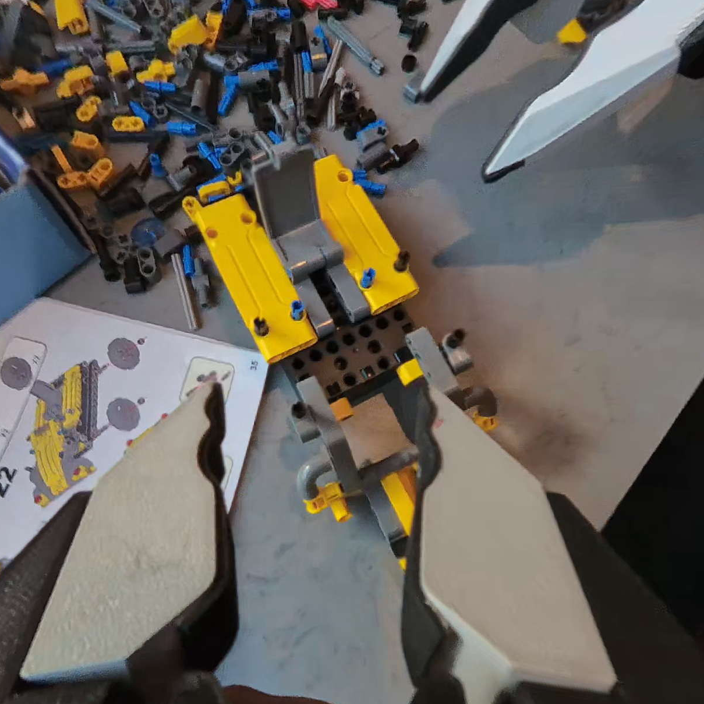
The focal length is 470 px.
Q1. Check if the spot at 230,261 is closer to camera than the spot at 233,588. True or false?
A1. False.

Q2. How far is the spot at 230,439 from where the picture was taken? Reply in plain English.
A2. That's 0.203 meters.

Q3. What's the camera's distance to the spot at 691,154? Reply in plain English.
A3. That's 0.286 meters.

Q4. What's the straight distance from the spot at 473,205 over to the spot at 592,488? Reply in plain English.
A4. Close to 0.152 meters.

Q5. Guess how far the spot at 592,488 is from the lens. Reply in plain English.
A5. It's about 0.215 meters away.

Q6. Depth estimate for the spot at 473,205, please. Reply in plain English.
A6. Approximately 0.263 meters.

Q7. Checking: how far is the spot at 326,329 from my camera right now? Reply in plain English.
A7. 0.196 meters or so.

